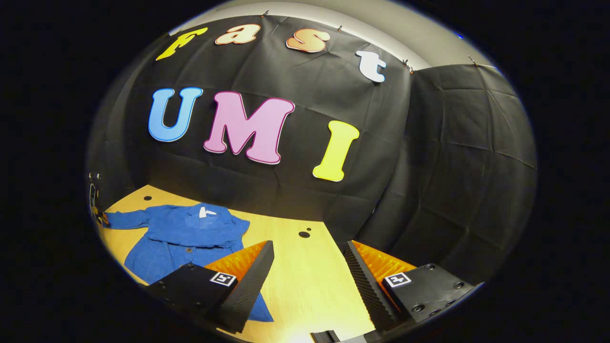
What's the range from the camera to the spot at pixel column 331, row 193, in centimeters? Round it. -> Around 77 cm
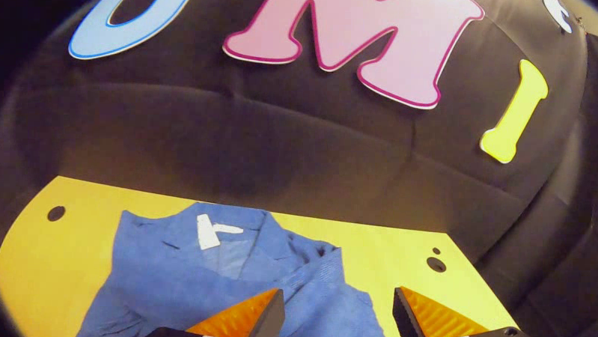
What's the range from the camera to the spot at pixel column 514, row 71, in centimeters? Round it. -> Around 27 cm
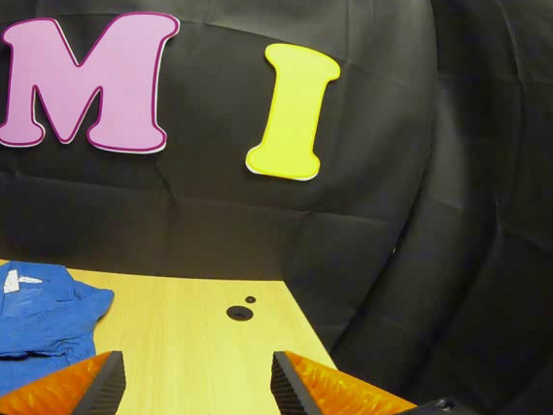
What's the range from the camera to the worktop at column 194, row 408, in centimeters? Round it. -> Around 32 cm
